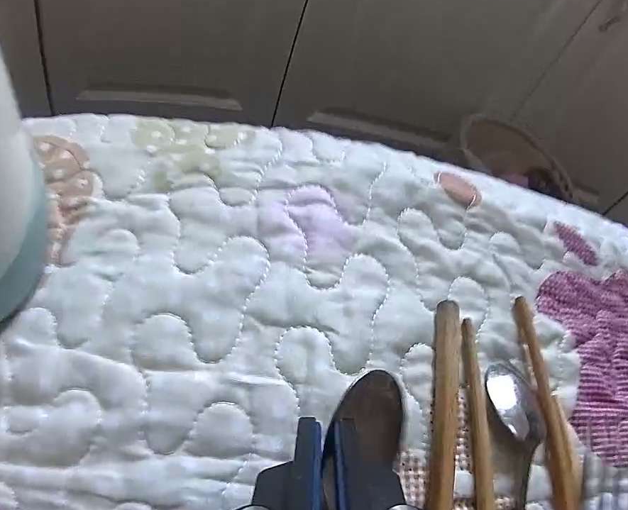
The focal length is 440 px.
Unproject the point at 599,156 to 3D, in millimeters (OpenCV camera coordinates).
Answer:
(676, -267, 875)

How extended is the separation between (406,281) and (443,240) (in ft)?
0.106

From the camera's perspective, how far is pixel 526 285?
19.5 centimetres

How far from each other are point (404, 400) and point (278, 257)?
0.230ft

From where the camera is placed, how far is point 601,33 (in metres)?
0.607

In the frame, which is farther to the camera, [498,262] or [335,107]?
[335,107]

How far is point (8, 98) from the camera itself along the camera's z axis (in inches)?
4.24

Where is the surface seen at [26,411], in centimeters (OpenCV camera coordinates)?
(-9.4, 4.6, 11.2)

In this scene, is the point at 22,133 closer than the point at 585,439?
Yes

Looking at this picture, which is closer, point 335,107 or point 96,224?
point 96,224

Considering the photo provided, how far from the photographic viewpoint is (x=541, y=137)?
85.1 cm

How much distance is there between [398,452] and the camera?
0.448 feet

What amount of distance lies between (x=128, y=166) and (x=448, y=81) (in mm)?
730

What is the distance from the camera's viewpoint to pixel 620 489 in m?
0.149

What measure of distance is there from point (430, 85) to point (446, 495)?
776mm

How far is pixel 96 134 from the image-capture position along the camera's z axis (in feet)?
0.597

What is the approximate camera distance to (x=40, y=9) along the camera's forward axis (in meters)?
0.560
